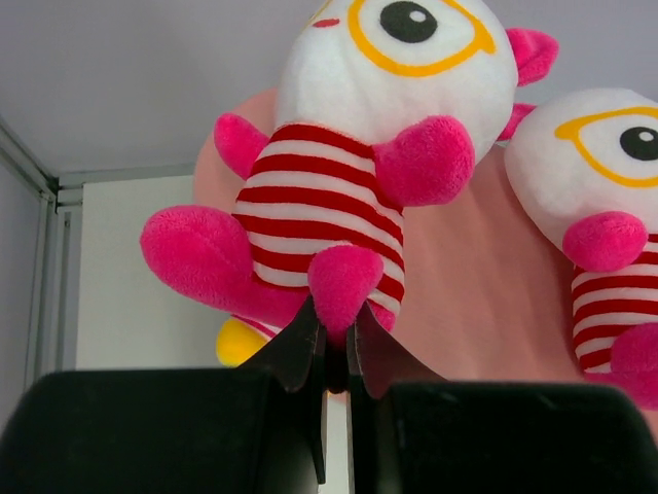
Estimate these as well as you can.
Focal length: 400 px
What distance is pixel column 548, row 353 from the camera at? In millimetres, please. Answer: 214 mm.
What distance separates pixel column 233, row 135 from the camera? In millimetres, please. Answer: 191 mm.
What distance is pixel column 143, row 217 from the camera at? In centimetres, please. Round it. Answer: 61 cm.
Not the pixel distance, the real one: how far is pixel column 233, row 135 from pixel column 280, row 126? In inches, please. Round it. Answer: 2 in.
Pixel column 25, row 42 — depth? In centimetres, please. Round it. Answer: 43 cm.
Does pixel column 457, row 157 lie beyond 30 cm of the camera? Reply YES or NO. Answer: NO.
